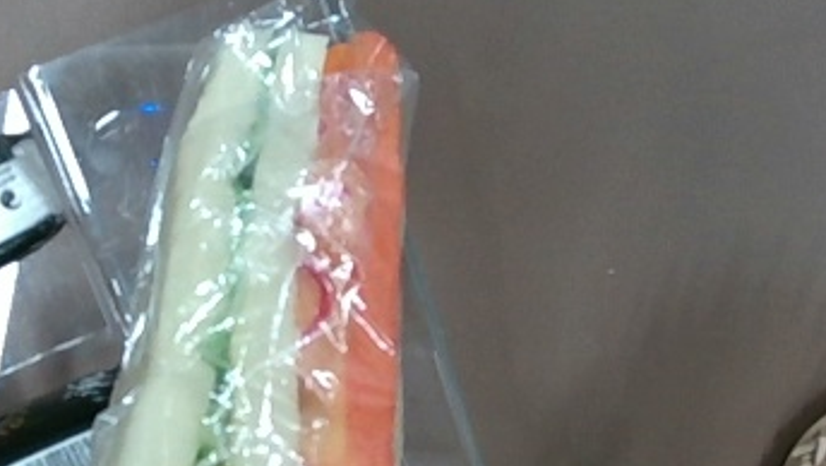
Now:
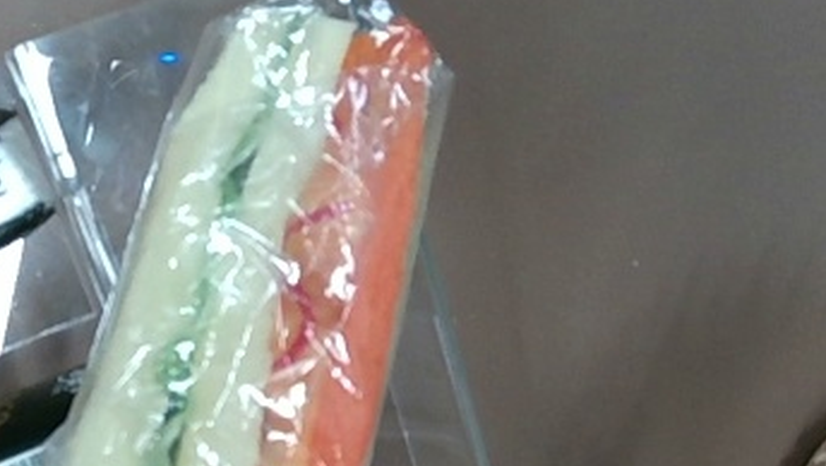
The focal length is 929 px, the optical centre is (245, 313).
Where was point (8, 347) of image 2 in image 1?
[9, 368]
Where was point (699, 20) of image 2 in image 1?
[659, 41]
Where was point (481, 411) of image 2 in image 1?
[471, 419]
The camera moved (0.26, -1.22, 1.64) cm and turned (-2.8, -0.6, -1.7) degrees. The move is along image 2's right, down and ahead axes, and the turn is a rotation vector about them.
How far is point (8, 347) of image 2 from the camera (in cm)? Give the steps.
In image 1: (9, 368)
Lens distortion: small
Corrected for the turn = (9, 368) rotated by (2.8, 0.6, 1.7) degrees = (19, 316)
Parallax in y = 316 - 347 = -31 px
Pixels from centre = 316 - 313 = 3 px
Depth = (focal length * move down - pixels from centre * move ahead) / parallax = (929 * (-1.22) - 3 * 1.64) / (-31) = (-1133.38 - 4.92) / (-31) = -1138.3 / (-31) = 36.7 cm
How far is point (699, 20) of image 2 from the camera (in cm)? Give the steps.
In image 1: (659, 41)
Lens distortion: small
Corrected for the turn = (659, 41) rotated by (2.8, 0.6, 1.7) degrees = (686, 2)
Parallax in y = 2 - 20 = -18 px
Pixels from centre = 2 - 313 = -311 px
Depth = (focal length * move down - pixels from centre * move ahead) / parallax = (929 * (-1.22) - (-311) * 1.64) / (-18) = (-1133.38 - (-510.04)) / (-18) = -623.34 / (-18) = 34.6 cm
